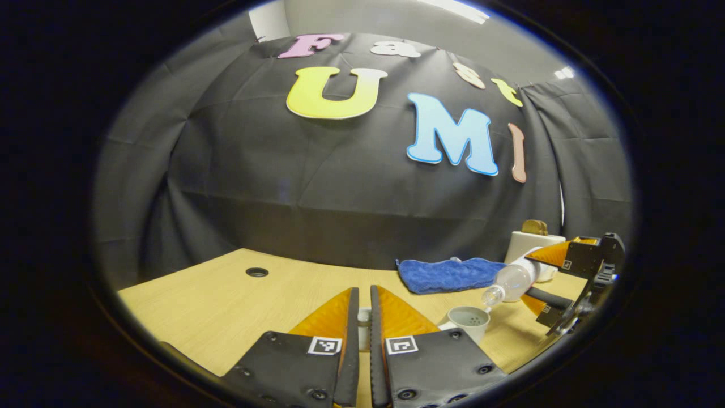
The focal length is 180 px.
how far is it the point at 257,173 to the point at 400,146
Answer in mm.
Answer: 452 millimeters.
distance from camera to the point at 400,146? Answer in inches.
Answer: 21.0 inches.
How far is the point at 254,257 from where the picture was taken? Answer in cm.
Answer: 44.6 centimeters.
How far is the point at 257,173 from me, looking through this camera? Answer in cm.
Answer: 47.2 centimeters.
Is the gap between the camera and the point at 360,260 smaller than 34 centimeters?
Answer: No.
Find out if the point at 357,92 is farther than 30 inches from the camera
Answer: No.
